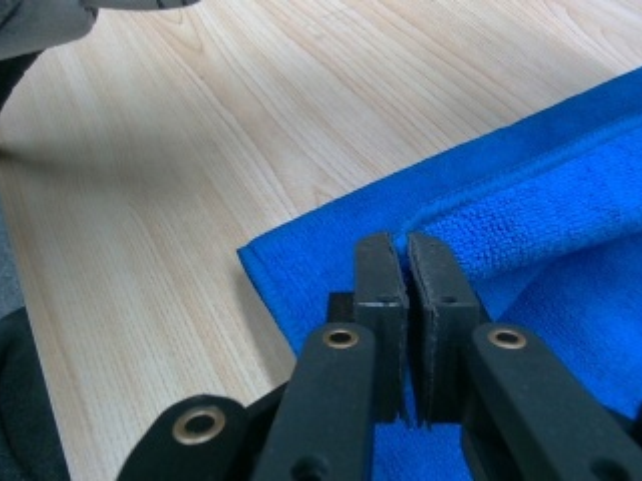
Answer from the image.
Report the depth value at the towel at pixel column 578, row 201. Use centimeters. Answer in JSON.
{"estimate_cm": 13}

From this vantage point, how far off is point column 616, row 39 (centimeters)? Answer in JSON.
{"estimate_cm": 27}

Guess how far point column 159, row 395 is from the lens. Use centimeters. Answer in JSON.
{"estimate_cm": 16}

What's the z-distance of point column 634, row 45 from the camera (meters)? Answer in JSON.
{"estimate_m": 0.26}

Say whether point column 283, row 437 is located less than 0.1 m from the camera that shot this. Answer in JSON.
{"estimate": true}

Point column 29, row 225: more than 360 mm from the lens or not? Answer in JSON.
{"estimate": false}

